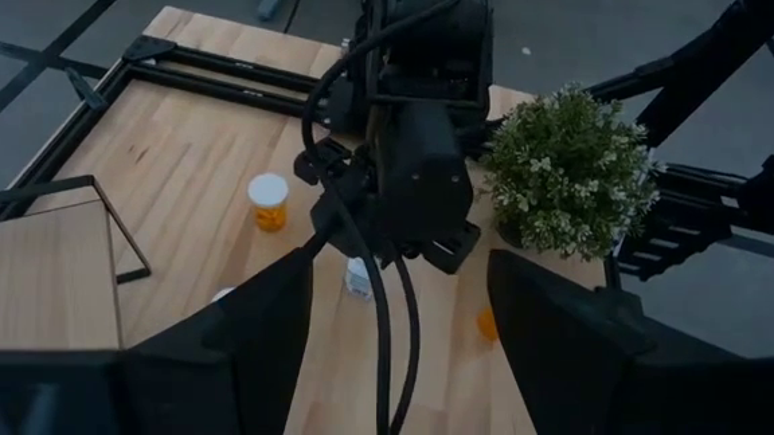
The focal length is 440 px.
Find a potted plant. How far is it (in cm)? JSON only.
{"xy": [570, 165], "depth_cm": 44.3}
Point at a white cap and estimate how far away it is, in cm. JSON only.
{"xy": [268, 185], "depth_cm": 50.2}
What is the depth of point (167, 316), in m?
0.47
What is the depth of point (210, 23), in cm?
76.2
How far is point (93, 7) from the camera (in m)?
2.06
